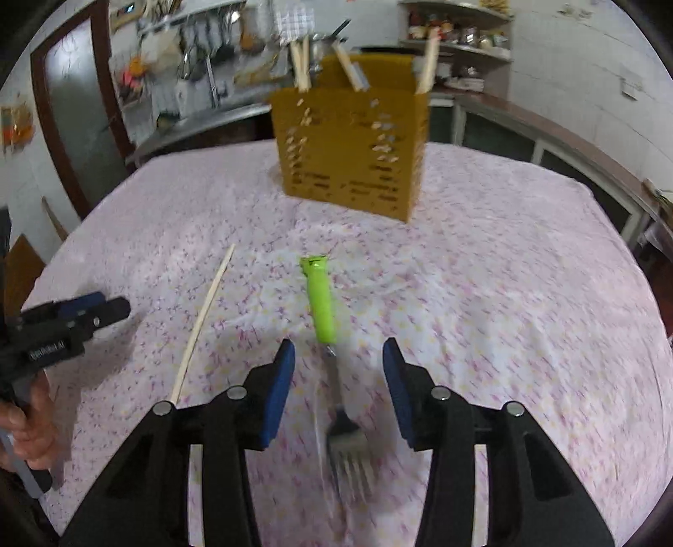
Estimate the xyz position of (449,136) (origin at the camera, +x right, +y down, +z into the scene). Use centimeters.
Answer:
(61.1, -76.8, 117.0)

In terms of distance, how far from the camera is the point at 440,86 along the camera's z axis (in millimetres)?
1184

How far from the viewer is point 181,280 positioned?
0.698 ft

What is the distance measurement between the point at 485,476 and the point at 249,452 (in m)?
0.140

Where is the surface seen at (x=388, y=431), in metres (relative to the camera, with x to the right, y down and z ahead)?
(0.029, 0.088, 0.127)

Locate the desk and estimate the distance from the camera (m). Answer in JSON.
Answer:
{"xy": [505, 295], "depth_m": 0.182}

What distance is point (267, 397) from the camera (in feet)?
0.255

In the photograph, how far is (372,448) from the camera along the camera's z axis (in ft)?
0.398

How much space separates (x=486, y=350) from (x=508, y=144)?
3.875 ft

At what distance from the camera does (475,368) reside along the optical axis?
0.147 meters

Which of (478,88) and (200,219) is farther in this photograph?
(478,88)

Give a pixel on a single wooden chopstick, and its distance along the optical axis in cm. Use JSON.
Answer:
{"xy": [199, 319], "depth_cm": 18.2}

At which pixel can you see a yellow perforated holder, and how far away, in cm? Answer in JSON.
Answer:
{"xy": [349, 156], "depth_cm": 23.0}

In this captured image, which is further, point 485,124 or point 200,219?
point 485,124

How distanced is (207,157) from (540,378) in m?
0.586

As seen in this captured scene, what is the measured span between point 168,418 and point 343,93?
0.245m

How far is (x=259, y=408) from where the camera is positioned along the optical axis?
0.073 metres

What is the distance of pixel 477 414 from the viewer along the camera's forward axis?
0.229ft

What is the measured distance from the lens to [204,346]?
169mm

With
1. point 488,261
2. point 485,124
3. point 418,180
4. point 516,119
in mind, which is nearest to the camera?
point 488,261
